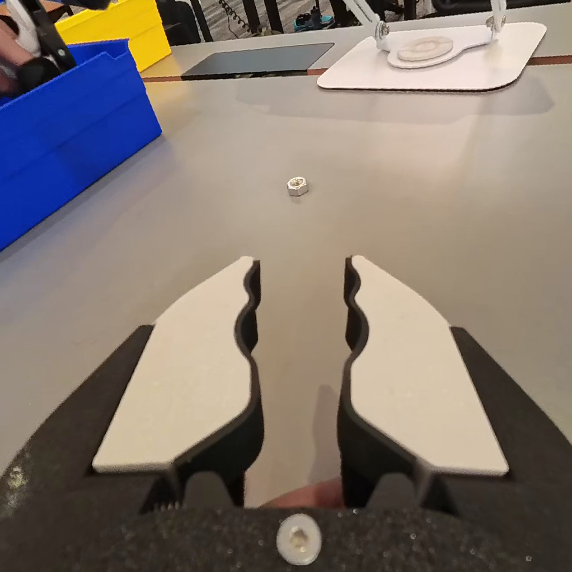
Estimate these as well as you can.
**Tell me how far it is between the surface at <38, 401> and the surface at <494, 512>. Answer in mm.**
260 millimeters

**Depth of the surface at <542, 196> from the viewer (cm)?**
23.3 centimeters

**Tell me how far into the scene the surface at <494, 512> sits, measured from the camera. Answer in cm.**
5.4 centimeters

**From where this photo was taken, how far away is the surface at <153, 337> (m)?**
0.091 meters

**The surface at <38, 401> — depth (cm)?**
23.4 centimeters

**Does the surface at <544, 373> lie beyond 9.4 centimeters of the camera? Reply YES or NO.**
YES

